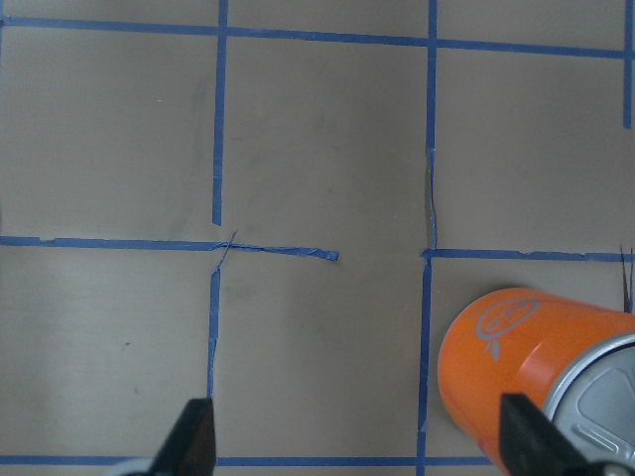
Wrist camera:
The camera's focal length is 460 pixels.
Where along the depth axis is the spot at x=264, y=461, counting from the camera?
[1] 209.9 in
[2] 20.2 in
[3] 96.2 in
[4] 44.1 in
[2]
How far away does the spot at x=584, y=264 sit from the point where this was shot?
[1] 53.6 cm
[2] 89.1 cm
[1]
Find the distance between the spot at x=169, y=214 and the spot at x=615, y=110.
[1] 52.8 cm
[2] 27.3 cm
[1]
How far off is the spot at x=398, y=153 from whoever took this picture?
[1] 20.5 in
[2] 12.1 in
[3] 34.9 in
[1]
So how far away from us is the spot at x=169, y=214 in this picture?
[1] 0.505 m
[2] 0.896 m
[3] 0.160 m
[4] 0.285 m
[1]
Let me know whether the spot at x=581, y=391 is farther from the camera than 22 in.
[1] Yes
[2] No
[2]
